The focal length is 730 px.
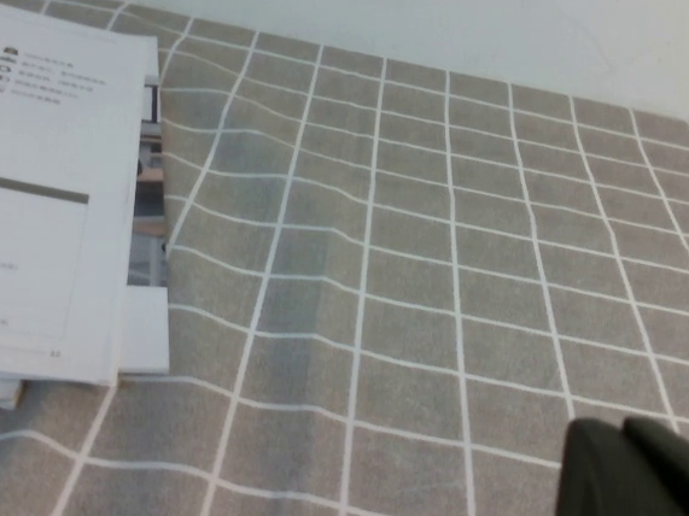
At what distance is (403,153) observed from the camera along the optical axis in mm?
461

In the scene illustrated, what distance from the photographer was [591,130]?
1.793 feet

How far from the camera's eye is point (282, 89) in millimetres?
487

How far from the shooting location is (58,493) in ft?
0.784

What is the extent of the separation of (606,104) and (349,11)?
0.215 m

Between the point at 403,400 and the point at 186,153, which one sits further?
the point at 186,153

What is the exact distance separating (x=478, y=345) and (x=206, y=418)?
13.6 cm

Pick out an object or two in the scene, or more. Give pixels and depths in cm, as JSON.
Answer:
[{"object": "book", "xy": [25, 210], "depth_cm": 32.0}]

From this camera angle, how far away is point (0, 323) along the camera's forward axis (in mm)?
270

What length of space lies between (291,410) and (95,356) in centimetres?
7.8

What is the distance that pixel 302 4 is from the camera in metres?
0.542

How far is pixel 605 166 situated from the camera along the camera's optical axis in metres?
0.510

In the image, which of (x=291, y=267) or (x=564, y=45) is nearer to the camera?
(x=291, y=267)

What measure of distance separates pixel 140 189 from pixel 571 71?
0.370 meters

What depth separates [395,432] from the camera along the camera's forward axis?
0.294 m

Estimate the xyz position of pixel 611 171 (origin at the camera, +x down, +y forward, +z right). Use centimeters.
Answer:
(-5.8, 50.6, 18.0)

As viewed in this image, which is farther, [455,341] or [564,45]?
[564,45]

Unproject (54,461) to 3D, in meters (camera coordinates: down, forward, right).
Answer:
(0.069, 0.247, -0.099)
